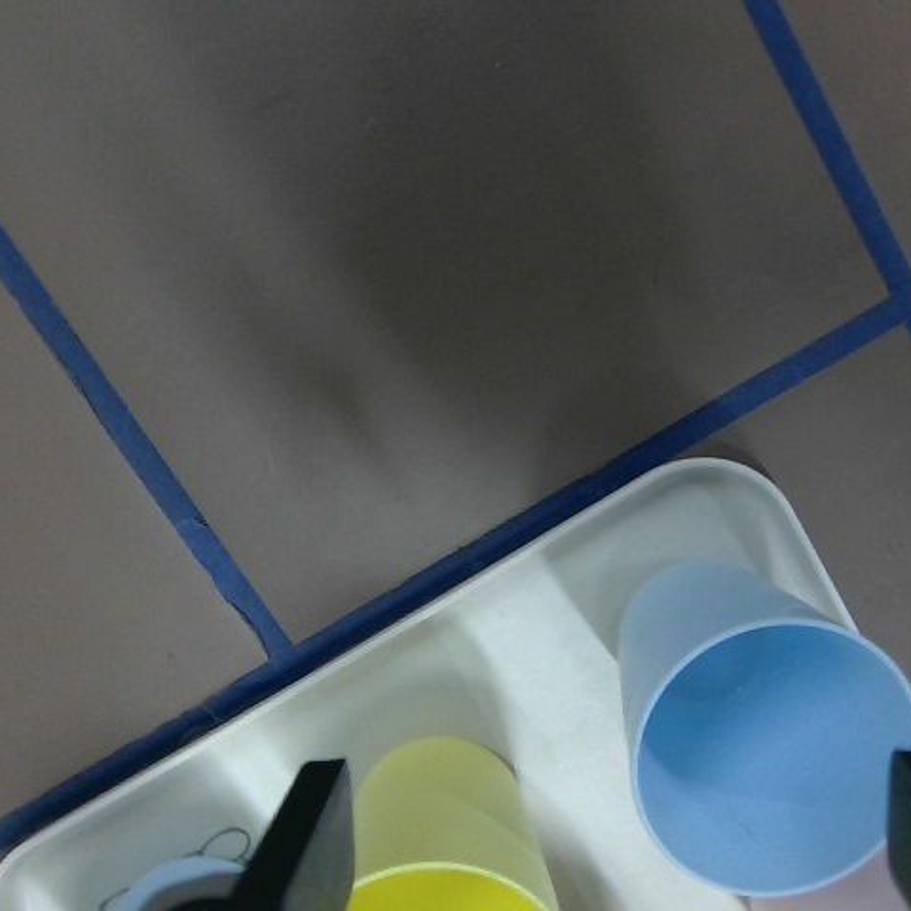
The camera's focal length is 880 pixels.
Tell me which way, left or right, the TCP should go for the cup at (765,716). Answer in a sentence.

Relative to my fingers, the cup at (765,716) is on my right.

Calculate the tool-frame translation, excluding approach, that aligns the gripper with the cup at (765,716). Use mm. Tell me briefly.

The gripper should go 57 millimeters right and 39 millimeters down.

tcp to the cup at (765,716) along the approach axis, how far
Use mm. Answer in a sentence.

Moving straight along its axis, the tool tip reaches the level of the cup at (765,716) after 120 millimeters.

